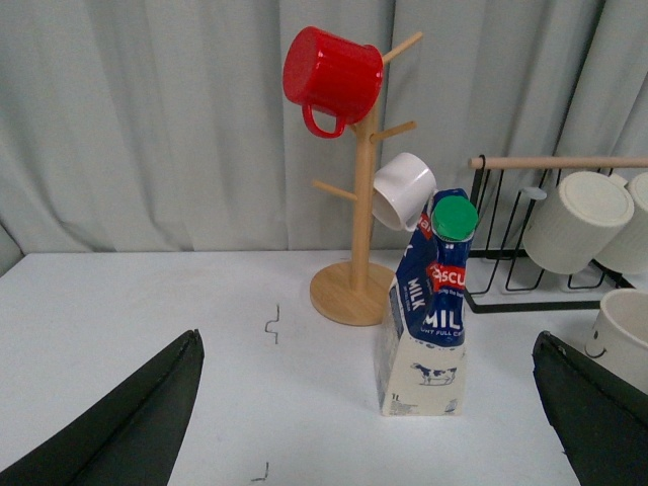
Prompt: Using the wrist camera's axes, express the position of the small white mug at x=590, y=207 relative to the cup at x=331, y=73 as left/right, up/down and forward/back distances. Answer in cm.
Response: right by 26.6 cm, down by 10.3 cm and forward by 7.5 cm

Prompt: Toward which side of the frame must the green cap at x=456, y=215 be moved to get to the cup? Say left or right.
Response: left

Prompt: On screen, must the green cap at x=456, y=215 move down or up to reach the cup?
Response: up

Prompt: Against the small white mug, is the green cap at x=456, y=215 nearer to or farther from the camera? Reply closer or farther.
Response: closer

